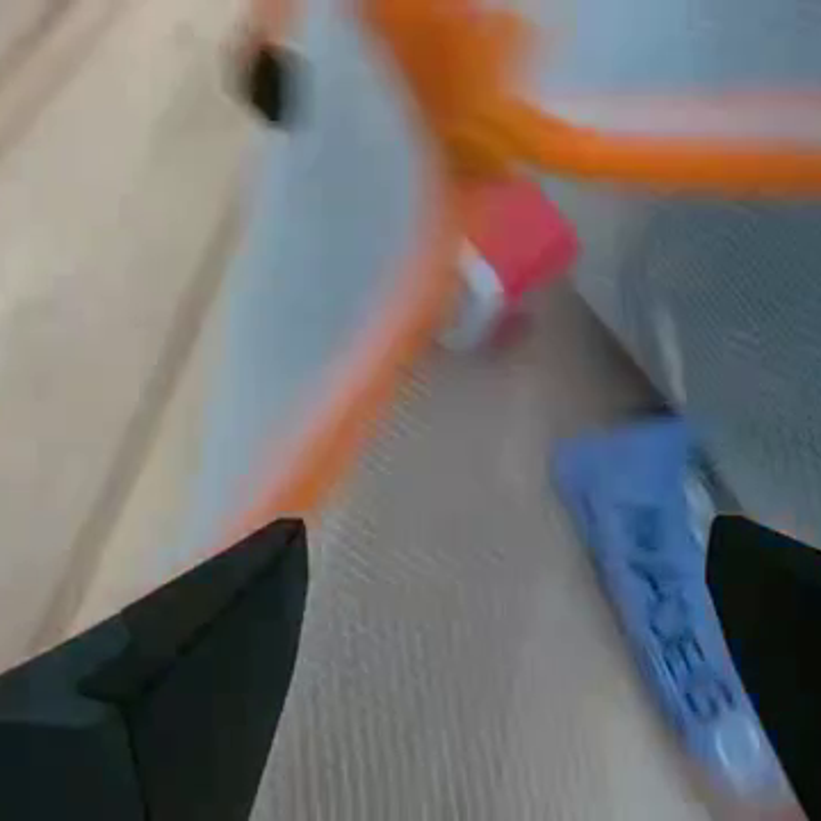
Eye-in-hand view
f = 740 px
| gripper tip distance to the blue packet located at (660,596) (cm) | 10.7 |
